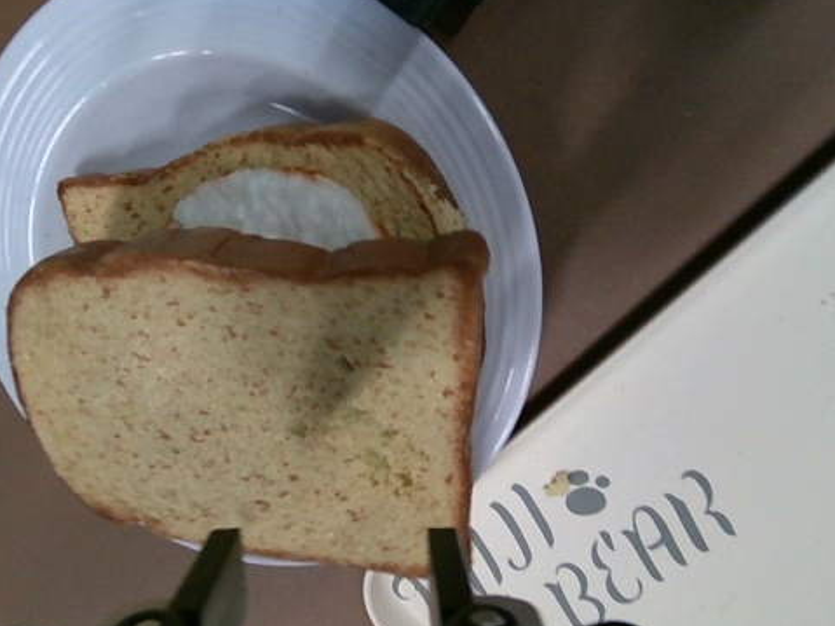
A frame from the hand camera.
which direction should the robot hand go, and how much, to face the plate at column 175, row 49 straight on
Answer in a sentence.
Answer:
The planar move that aligns the end effector with the plate at column 175, row 49 is 2.1 inches left and 5.5 inches up.
Given the gripper's current pointing direction, how far ahead of the fingertips is the plate at column 175, row 49? Answer in a sentence.
Answer:
The along-axis distance from the fingertips to the plate at column 175, row 49 works out to 2.8 inches.
